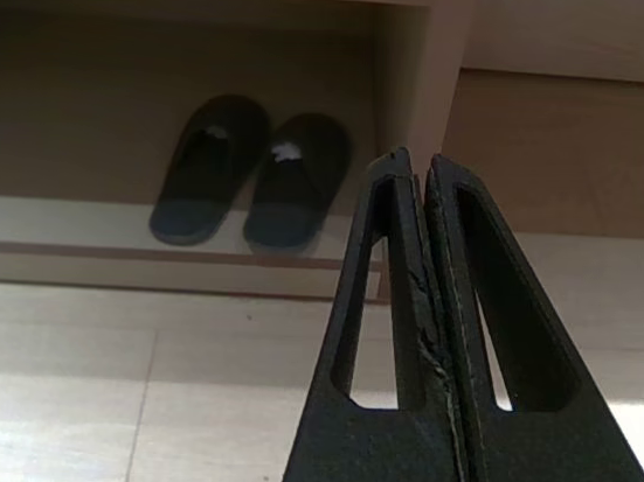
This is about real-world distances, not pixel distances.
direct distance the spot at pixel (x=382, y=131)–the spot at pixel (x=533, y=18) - 16.8 inches
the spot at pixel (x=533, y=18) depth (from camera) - 47.7 inches
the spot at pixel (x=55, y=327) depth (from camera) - 35.2 inches
